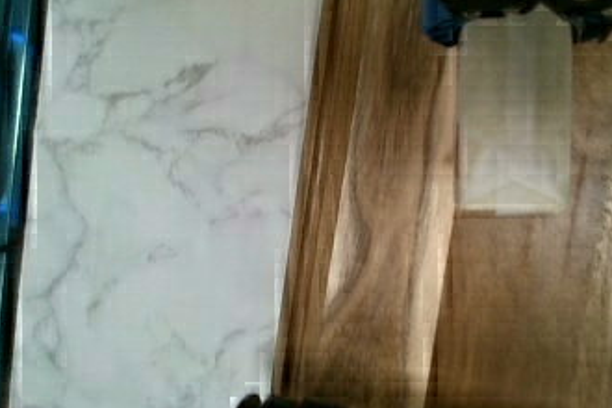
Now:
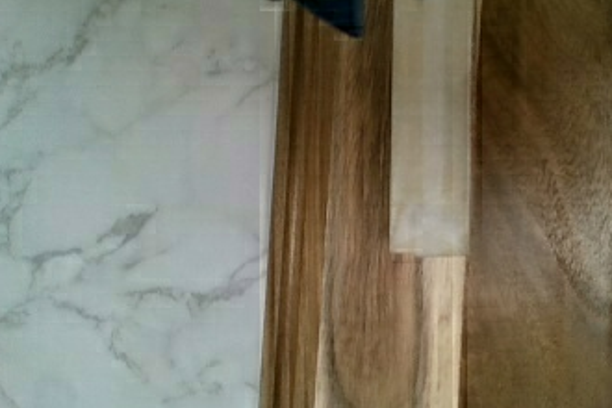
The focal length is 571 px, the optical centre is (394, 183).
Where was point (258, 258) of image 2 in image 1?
[299, 109]
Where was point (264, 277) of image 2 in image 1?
[302, 125]
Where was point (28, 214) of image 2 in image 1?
[107, 59]
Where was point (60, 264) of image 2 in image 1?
[131, 103]
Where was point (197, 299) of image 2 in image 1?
[246, 139]
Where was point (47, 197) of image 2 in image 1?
[124, 46]
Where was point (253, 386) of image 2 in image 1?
[286, 213]
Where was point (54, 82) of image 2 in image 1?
out of view
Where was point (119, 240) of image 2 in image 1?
[183, 85]
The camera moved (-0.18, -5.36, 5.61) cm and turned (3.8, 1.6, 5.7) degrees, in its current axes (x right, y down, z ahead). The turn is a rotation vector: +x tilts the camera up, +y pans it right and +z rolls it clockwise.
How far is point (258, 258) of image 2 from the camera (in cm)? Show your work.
In image 1: (299, 109)
Lens distortion: small
Corrected for the turn = (299, 109) rotated by (-3.8, -1.6, -5.7) degrees = (278, 157)
Parallax in y = 157 − 258 = -101 px
Pixels from centre = 157 − 183 = -26 px
Depth = (focal length × move down − pixels from centre × move ahead) / parallax = (571 × (-5.36) − (-26) × 5.61) / (-101) = (-3060.56 − (-145.86)) / (-101) = -2914.7 / (-101) = 28.9 cm
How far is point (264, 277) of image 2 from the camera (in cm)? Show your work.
In image 1: (302, 125)
Lens distortion: small
Corrected for the turn = (302, 125) rotated by (-3.8, -1.6, -5.7) degrees = (283, 173)
Parallax in y = 173 − 277 = -104 px
Pixels from centre = 173 − 183 = -10 px
Depth = (focal length × move down − pixels from centre × move ahead) / parallax = (571 × (-5.36) − (-10) × 5.61) / (-104) = (-3060.56 − (-56.1)) / (-104) = -3004.46 / (-104) = 28.9 cm
